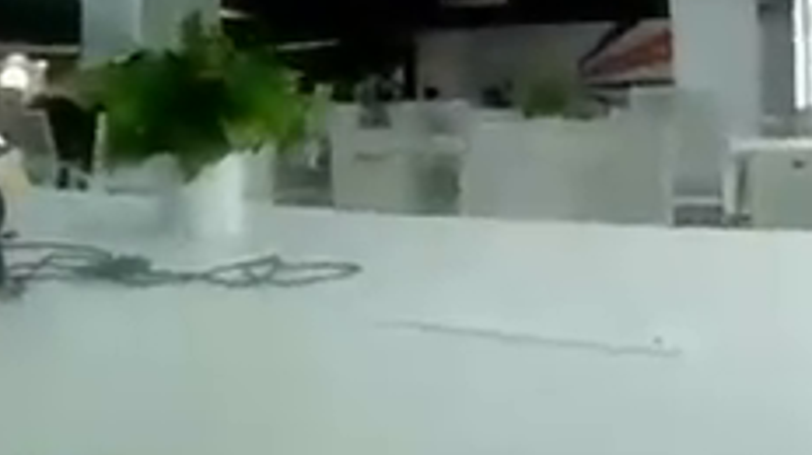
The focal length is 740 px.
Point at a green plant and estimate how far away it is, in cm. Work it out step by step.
Position in the image: (204, 99)
Endpoints: (106, 126), (282, 67)
Size in the image = √((282 - 106)² + (126 - 67)²) = 186 px
Real size ≈ 28.0 cm
Distance = focal length × real size / size in the image = 740 × 28.0 / 186 = 111.4 cm
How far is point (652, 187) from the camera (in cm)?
139.1
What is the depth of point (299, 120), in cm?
111.4
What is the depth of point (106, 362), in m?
0.54
